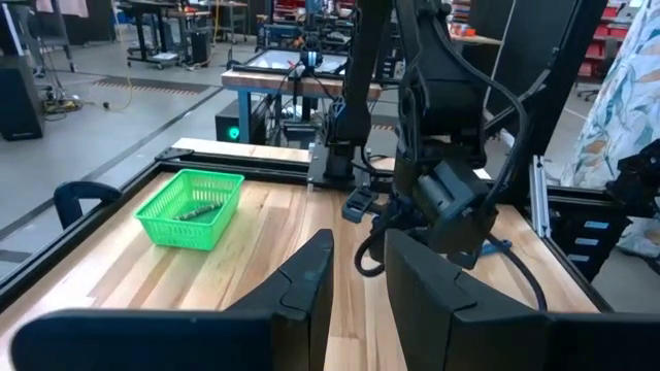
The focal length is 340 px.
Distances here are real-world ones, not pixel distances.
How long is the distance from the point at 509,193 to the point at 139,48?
5.949 m

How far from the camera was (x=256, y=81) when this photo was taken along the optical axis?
5.179 feet

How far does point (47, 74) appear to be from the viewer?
3.729 metres

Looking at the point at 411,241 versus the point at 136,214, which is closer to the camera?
the point at 411,241

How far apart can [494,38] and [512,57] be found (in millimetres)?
315

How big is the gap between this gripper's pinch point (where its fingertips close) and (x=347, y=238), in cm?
43.6

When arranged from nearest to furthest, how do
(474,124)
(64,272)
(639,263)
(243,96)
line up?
(474,124), (64,272), (243,96), (639,263)

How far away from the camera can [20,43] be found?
2969 millimetres

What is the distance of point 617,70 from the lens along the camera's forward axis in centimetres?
219.1

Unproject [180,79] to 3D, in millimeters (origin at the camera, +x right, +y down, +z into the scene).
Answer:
(-2159, -1549, 4738)

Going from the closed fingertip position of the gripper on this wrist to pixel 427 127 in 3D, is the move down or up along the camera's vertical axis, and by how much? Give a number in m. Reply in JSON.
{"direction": "up", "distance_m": 0.077}

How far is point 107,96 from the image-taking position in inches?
150.22

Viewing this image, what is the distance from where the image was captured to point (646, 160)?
63.3cm

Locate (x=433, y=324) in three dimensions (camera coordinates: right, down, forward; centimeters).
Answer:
(2.0, 2.7, 6.7)

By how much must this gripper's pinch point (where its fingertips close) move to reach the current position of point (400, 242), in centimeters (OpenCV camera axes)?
(0.9, -0.4, -1.8)

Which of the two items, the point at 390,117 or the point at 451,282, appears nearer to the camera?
the point at 451,282

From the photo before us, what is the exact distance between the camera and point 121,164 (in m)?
2.451

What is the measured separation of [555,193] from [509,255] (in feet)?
0.902

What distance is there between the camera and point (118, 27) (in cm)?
507.3

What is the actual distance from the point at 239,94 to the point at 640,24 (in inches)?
100.33

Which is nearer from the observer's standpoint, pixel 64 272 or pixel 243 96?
pixel 64 272

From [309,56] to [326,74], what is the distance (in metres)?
0.161

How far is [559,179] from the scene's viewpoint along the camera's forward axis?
270.5 centimetres

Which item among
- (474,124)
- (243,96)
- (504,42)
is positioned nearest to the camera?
(474,124)

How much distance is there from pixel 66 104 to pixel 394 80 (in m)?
3.339

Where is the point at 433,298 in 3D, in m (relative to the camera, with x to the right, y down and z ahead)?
(0.020, 0.022, 0.066)

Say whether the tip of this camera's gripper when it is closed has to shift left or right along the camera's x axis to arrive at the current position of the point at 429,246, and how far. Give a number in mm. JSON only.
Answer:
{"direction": "right", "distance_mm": 81}
